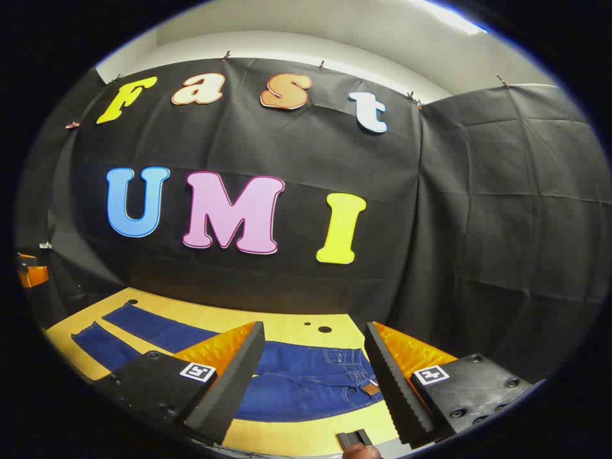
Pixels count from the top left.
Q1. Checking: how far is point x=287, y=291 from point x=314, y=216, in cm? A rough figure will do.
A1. Approx. 36cm

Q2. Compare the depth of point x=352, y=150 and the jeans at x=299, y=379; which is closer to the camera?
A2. The jeans at x=299, y=379

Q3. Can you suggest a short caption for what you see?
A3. Gripper over jeans, facing colourful letters

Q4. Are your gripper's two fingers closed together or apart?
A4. They are apart, with a clear gap between them.

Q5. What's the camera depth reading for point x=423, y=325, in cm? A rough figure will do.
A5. Approx. 70cm

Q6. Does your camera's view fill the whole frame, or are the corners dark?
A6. The corners are dark, because the wide fisheye view is a rounded shape that doesn't reach them.

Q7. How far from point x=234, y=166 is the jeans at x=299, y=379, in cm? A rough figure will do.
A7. Approx. 80cm

